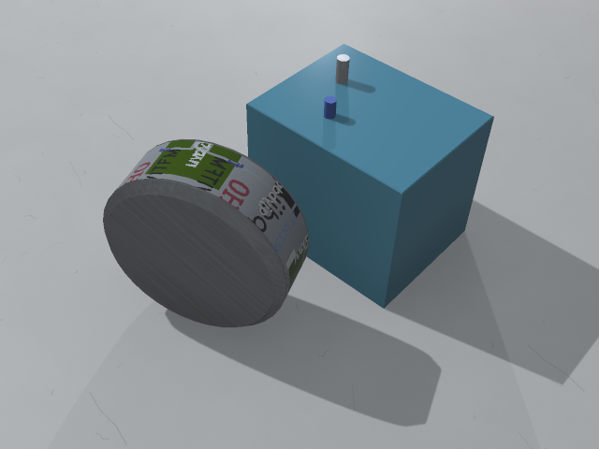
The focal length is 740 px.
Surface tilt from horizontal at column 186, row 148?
14 degrees
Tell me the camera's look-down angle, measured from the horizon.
46 degrees
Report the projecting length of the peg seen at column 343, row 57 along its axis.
13 mm
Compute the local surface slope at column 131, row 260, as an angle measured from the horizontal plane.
90 degrees
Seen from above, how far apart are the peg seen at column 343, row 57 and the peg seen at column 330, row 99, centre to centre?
28 mm
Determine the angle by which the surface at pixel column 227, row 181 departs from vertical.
72 degrees
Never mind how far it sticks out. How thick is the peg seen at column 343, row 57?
6 mm
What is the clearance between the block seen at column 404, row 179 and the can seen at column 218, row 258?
21 mm
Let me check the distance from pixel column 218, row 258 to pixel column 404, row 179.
82 mm
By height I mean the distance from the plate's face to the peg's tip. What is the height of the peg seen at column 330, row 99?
9 mm
